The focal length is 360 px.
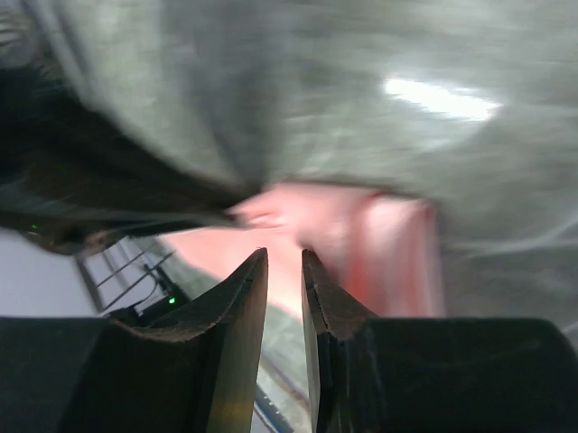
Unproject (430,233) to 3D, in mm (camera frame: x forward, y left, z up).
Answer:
(121, -46, -6)

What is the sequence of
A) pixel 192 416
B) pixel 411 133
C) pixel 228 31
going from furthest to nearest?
pixel 228 31 > pixel 411 133 > pixel 192 416

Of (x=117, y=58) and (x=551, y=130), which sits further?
(x=117, y=58)

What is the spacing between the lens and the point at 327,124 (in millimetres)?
138

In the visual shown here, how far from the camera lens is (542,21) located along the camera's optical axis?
2.88 inches

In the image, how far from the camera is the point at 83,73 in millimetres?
455

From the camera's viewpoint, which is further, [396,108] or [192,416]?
[396,108]

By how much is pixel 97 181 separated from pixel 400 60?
0.422 feet

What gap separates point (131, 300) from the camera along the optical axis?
0.613m

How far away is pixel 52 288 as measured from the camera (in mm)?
754

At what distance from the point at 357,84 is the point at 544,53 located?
55 mm

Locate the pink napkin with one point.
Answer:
(361,239)

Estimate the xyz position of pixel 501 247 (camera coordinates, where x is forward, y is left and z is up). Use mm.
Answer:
(103, -60, -10)

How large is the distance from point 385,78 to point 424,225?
49 mm

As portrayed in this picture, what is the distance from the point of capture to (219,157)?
9.19 inches

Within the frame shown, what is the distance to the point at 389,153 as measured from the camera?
121 millimetres

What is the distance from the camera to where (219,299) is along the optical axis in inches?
3.56

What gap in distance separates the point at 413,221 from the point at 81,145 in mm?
132
